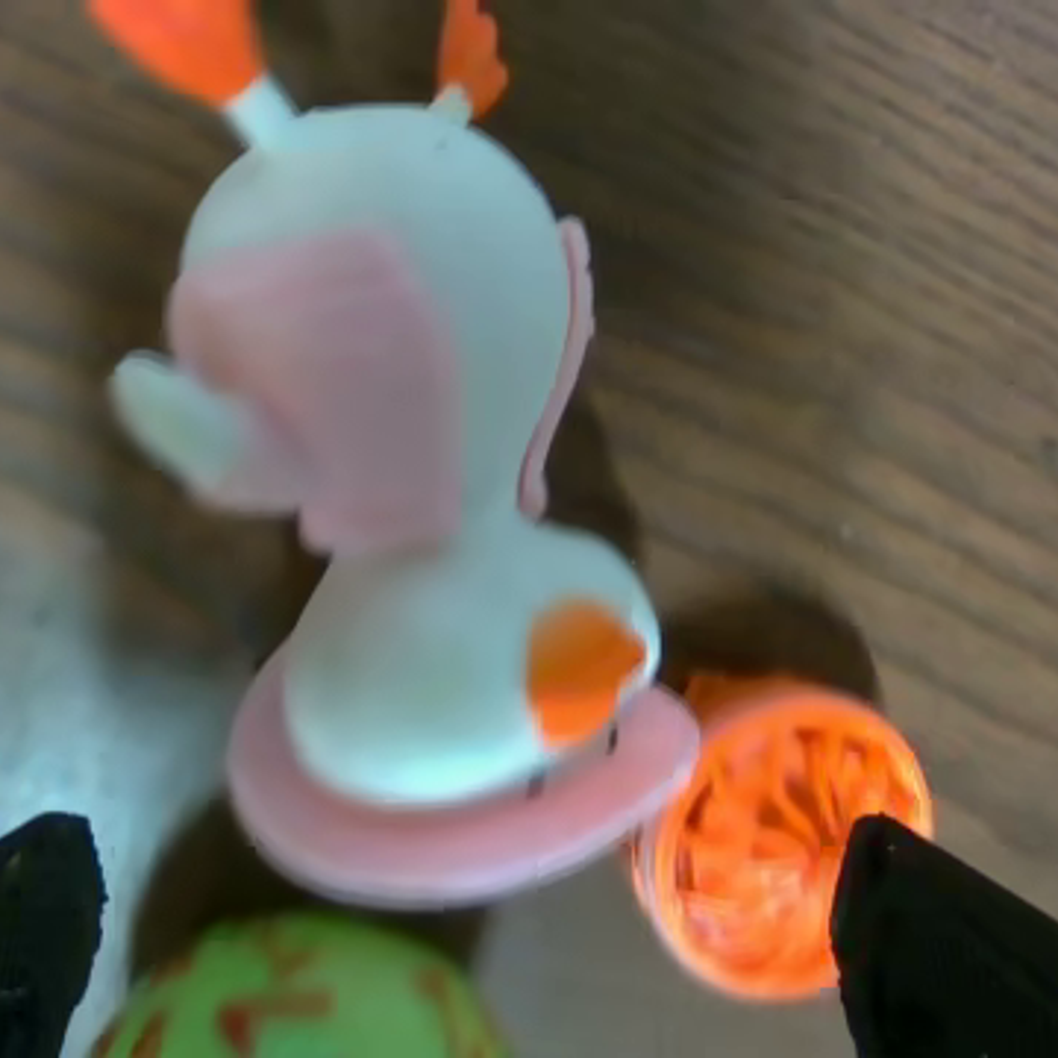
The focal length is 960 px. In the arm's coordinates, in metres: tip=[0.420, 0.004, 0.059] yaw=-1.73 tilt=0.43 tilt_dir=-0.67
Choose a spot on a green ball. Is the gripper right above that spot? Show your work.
Green ball: pixel (286, 994)
Going straight down, the gripper lands at: (401, 786)
Error right in the image: about -0.013 m
Error up in the image: about -0.033 m
Image right, in the arm's axes = (cos(yaw), sin(yaw)) = (cos(-1.73), sin(-1.73)) = (-0.159, -0.987)
Image up, in the arm's axes = (-sin(yaw), cos(yaw)) = (0.987, -0.159)
Move = error right * image right + error up * image up = -0.013 * (-0.159, -0.987) + (-0.033) * (0.987, -0.159) = (-0.031, 0.018) m
Target = tip + move = (0.420, 0.004) + (-0.031, 0.018) = (0.389, 0.022) m
Distance to move = sqrt((-0.031)^2 + 0.018^2) = 0.036 m
Lined up (within 0.02 m)? 0.036 >= 0.02, so no
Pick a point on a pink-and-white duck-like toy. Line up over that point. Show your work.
Pink-and-white duck-like toy: pixel (383, 589)
Going straight down, the gripper lands at: (401, 786)
Error right in the image: about -0.001 m
Error up in the image: about 0.024 m
Image right, in the arm's axes = (cos(yaw), sin(yaw)) = (cos(-1.73), sin(-1.73)) = (-0.159, -0.987)
Image up, in the arm's axes = (-sin(yaw), cos(yaw)) = (0.987, -0.159)
Move = error right * image right + error up * image up = -0.001 * (-0.159, -0.987) + 0.024 * (0.987, -0.159) = (0.024, -0.003) m
Target = tip + move = (0.420, 0.004) + (0.024, -0.003) = (0.444, 0.001) m
Distance to move = sqrt(0.024^2 + (-0.003)^2) = 0.024 m
Lined up to begin with (within 0.02 m)? 0.024 >= 0.02, so no
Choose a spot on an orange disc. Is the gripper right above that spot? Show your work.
Orange disc: pixel (780, 839)
Going straight down, the gripper lands at: (401, 786)
Error right in the image: about 0.065 m
Error up in the image: about -0.019 m
Image right, in the arm's axes = (cos(yaw), sin(yaw)) = (cos(-1.73), sin(-1.73)) = (-0.159, -0.987)
Image up, in the arm's axes = (-sin(yaw), cos(yaw)) = (0.987, -0.159)
Move = error right * image right + error up * image up = 0.065 * (-0.159, -0.987) + (-0.019) * (0.987, -0.159) = (-0.029, -0.061) m
Target = tip + move = (0.420, 0.004) + (-0.029, -0.061) = (0.391, -0.057) m
Distance to move = sqrt((-0.029)^2 + (-0.061)^2) = 0.068 m
Lined up (within 0.02 m)? 0.068 >= 0.02, so no
